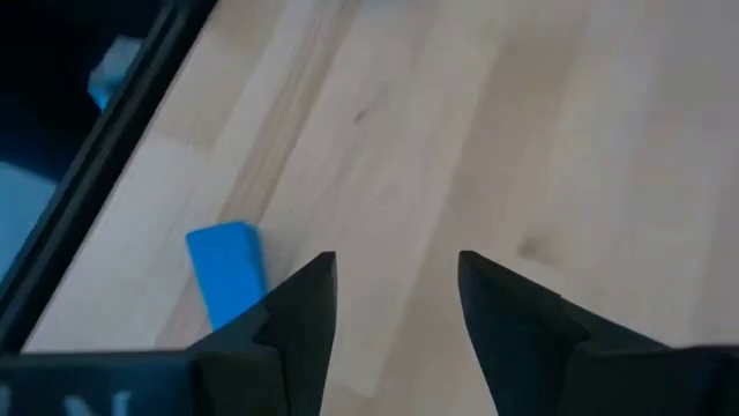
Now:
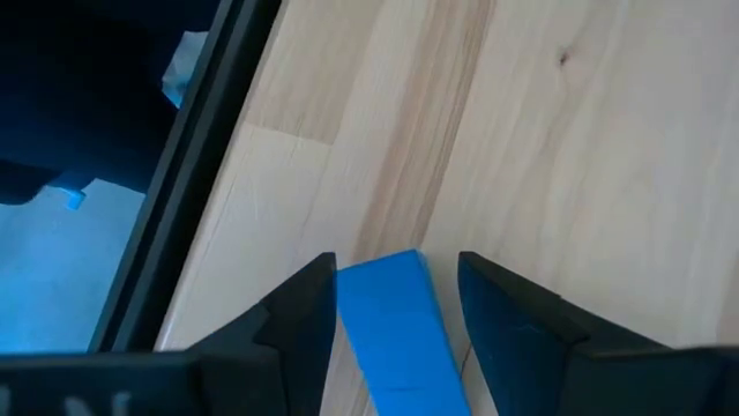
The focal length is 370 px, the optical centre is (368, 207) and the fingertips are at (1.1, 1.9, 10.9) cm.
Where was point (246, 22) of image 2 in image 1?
[165, 52]
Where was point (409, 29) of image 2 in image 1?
[271, 86]
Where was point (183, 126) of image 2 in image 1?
[100, 129]
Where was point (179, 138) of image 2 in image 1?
[95, 138]
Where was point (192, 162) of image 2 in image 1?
[105, 157]
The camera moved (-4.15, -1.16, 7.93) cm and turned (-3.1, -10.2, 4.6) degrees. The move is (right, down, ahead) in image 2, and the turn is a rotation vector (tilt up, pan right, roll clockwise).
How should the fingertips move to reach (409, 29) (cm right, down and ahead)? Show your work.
Same point in image 1: (271, 86)
Lens distortion: small
With the camera's turn undone = (271, 86) rotated by (3.1, 10.2, -4.6) degrees = (328, 73)
Shift in x = 328 - 409 = -81 px
Pixels from centre = 328 - 368 = -40 px
Depth = (focal length * move right - pixels from centre * move ahead) / shift = (370 * (-4.15) - (-40) * 7.93) / (-81) = (-1535.5 - (-317.2)) / (-81) = -1218.3 / (-81) = 15.0 cm
Right of the camera = (x - centre x) * depth / focal length = (409 - 368) * 15.0 / 370 = 1.7 cm
Down from the camera = (y - centre y) * depth / focal length = (29 - 207) * 15.0 / 370 = -7.2 cm
From the fingertips = (right, down, depth) - fingertips = (1.7, -7.2, 15.0) - (1.1, 1.9, 10.9) = (0.6, -9.1, 4.1) cm
Is that point where the fingertips would close? no
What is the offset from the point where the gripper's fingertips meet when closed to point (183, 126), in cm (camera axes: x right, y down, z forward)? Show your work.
Same point in image 1: (100, 129)
Lens distortion: small
With the camera's turn undone = (100, 129) rotated by (3.1, 10.2, -4.6) degrees = (182, 134)
Shift in y = 134 - 126 = 8 px, too small to triangulate
Depth by eye ~ 15.6 cm
Right of the camera = (x - centre x) * depth / focal length = (183 - 368) * 15.6 / 370 = -7.8 cm
Down from the camera = (y - centre y) * depth / focal length = (126 - 207) * 15.6 / 370 = -3.4 cm
From the fingertips = (right, down, depth) - fingertips = (-7.8, -3.4, 15.6) - (1.1, 1.9, 10.9) = (-8.9, -5.3, 4.7) cm
Is that point where the fingertips would close? no
